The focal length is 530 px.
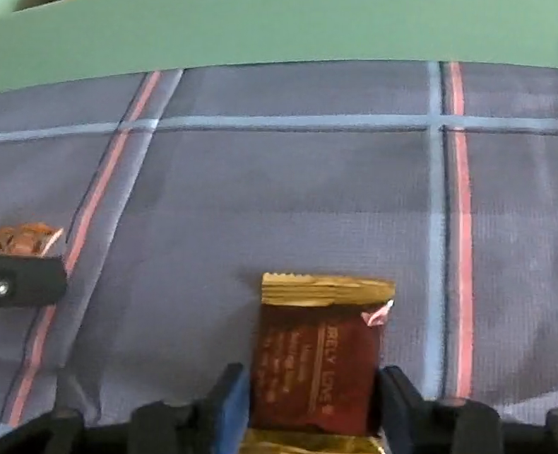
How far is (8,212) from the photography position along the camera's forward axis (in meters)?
0.24

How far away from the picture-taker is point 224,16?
0.25 metres

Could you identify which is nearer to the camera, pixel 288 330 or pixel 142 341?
pixel 288 330

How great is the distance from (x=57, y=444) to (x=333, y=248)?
0.452 feet

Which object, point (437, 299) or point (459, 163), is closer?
point (437, 299)

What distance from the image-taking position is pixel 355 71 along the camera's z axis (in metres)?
0.26

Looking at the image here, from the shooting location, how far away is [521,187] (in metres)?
0.20

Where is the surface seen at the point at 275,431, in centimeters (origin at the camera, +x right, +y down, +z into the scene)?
(-0.2, 5.5, 13.4)

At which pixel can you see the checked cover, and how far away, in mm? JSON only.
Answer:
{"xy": [541, 224], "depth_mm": 185}

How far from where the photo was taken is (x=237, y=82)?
267 millimetres

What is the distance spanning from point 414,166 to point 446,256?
0.149 ft

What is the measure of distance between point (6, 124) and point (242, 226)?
186 millimetres

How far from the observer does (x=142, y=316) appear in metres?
0.20

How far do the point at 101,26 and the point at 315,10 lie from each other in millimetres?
118

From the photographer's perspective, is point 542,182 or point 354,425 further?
point 542,182

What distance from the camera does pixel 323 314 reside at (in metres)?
0.15

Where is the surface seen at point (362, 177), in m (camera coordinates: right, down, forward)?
(0.034, -0.020, 0.215)

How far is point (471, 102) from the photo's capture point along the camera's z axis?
228 millimetres
